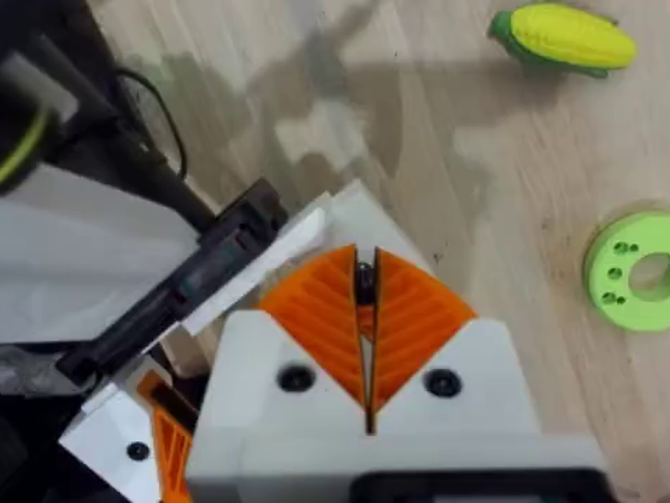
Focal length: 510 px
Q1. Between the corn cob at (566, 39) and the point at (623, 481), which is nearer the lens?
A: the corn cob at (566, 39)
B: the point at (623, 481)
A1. A: the corn cob at (566, 39)

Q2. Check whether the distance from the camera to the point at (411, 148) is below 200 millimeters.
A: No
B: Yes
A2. A: No

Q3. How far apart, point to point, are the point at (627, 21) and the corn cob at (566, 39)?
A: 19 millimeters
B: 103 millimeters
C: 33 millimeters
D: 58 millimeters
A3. D: 58 millimeters

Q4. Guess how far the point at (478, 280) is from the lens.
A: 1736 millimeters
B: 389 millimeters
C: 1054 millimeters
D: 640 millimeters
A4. B: 389 millimeters

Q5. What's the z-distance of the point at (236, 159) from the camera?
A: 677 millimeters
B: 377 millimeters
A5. B: 377 millimeters

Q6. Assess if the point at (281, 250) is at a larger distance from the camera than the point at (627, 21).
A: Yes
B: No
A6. B: No

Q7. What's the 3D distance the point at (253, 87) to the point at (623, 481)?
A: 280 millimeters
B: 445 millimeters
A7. B: 445 millimeters

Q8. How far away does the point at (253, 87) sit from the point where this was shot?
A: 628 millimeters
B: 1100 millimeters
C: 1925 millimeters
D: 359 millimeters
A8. D: 359 millimeters

